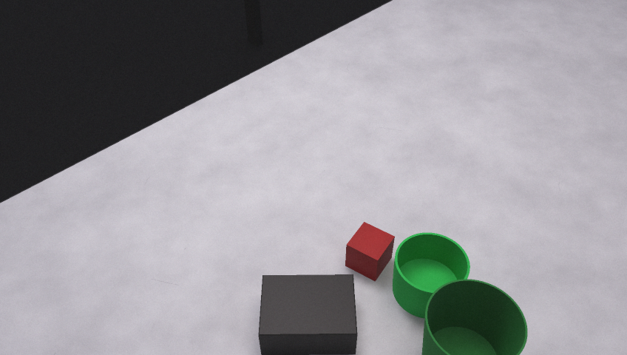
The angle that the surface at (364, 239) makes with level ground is 0°.
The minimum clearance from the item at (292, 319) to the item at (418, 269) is 35 millimeters.
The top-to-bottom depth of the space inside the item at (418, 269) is 33 millimeters.
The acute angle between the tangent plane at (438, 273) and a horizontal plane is 0°.
